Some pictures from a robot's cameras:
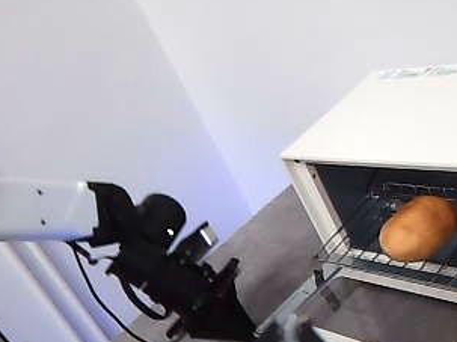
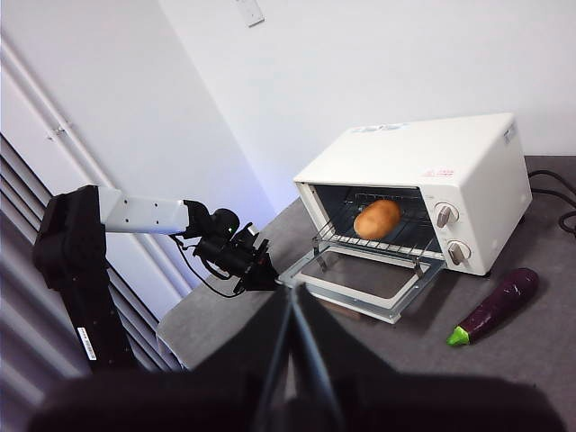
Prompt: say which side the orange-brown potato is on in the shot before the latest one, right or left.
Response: right

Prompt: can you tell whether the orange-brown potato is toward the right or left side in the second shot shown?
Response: right

